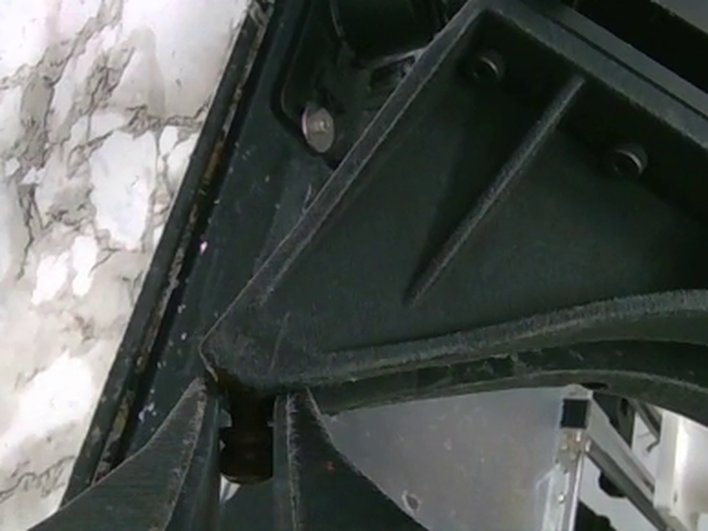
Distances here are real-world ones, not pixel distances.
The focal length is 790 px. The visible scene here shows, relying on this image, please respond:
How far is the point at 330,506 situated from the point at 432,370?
2.91 inches

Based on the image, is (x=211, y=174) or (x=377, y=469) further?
(x=377, y=469)

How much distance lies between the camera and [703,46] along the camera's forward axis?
13.9 cm

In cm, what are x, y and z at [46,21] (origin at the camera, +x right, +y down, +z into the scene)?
(-13.2, -10.5, 33.5)

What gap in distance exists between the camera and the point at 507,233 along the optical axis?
0.143m

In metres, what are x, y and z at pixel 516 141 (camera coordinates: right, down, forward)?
(0.029, -0.022, 0.146)

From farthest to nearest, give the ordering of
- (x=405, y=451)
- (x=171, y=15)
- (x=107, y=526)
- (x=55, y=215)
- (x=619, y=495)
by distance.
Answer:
1. (x=619, y=495)
2. (x=405, y=451)
3. (x=171, y=15)
4. (x=55, y=215)
5. (x=107, y=526)

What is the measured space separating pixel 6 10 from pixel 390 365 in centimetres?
26.5

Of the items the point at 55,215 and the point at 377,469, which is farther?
the point at 377,469

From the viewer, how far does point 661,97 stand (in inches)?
5.36

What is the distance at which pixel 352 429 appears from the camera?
50.8cm

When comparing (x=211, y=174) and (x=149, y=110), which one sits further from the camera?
(x=211, y=174)

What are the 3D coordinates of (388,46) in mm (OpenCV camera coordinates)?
(20, -134, 496)

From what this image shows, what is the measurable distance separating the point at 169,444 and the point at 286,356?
0.032 metres

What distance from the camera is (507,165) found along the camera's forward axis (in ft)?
0.457

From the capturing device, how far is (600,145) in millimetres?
144

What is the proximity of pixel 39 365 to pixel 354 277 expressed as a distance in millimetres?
228

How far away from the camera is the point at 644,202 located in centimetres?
14.5

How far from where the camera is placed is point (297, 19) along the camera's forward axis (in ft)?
1.556

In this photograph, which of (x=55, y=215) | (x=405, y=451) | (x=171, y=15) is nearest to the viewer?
(x=55, y=215)

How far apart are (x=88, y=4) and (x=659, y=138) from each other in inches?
11.50

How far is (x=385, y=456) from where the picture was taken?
1.764ft

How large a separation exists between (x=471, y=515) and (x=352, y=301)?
550mm
